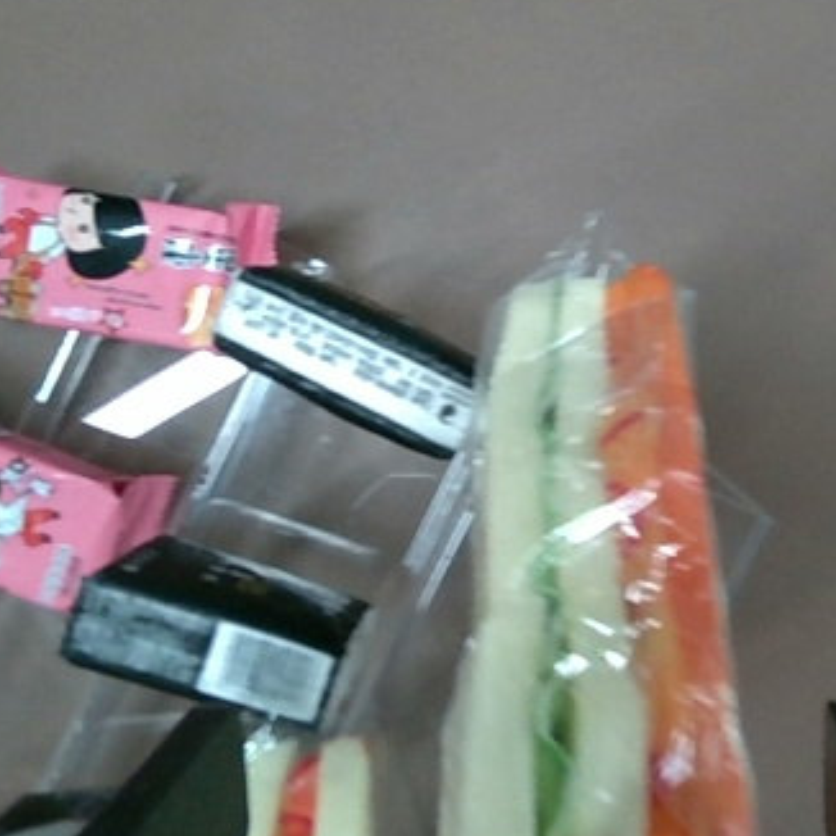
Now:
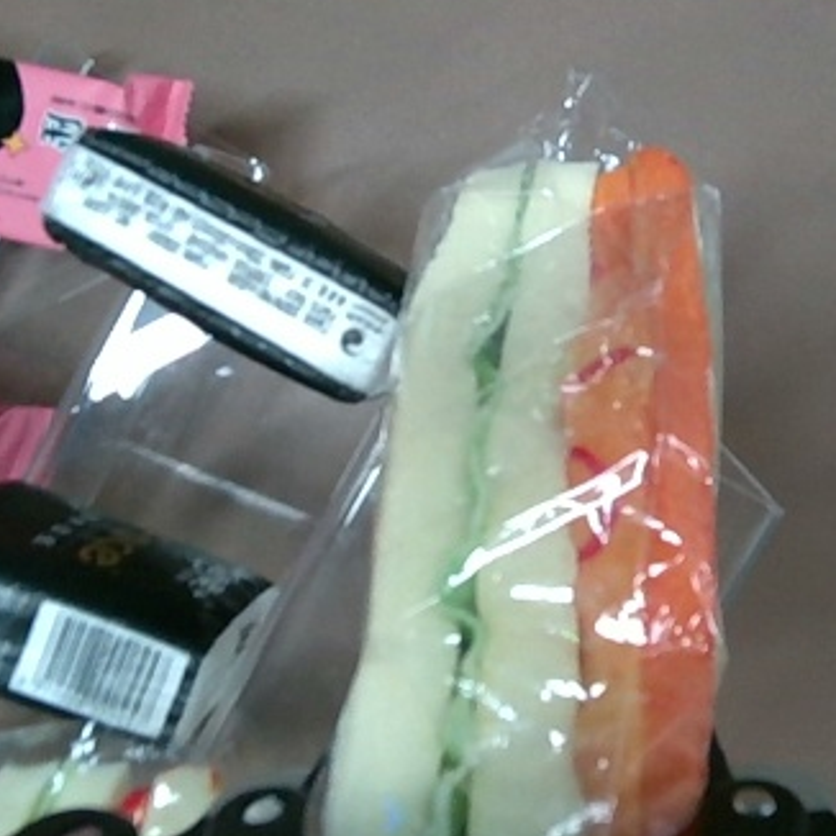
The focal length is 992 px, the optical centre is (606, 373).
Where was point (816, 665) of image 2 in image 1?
[801, 649]
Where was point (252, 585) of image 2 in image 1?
[359, 604]
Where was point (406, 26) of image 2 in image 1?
[435, 143]
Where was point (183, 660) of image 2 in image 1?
[328, 661]
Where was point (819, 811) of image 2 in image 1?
on the gripper
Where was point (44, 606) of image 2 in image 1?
[222, 626]
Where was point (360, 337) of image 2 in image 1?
[453, 410]
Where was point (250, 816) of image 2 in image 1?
on the gripper
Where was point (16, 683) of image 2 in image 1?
[202, 686]
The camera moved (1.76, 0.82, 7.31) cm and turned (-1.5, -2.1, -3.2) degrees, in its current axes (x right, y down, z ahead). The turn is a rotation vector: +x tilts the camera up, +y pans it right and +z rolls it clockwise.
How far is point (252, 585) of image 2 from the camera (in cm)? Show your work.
In image 1: (359, 604)
Lens distortion: small
Without the rotation = (359, 604) rotated by (1.5, 2.1, 3.2) degrees = (387, 562)
Parallax in x = 387 − 252 = 135 px
Pixels from centre = 387 − 606 = -219 px
Depth = (focal length × move right − pixels from centre × move ahead) ÷ parallax = (992 × 1.76 − (-219) × 7.31) ÷ 135 = (1745.92 − (-1600.89)) ÷ 135 = 3346.81 ÷ 135 = 24.8 cm
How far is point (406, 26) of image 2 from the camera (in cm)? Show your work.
In image 1: (435, 143)
Lens distortion: small
Without the rotation = (435, 143) rotated by (1.5, 2.1, 3.2) degrees = (485, 109)
Parallax in y = 109 − 26 = 83 px
Pixels from centre = 109 − 373 = -264 px
Depth = (focal length × move down − pixels from centre × move ahead) ÷ parallax = (992 × 0.82 − (-264) × 7.31) ÷ 83 = (813.44 − (-1929.84)) ÷ 83 = 2743.28 ÷ 83 = 33.1 cm
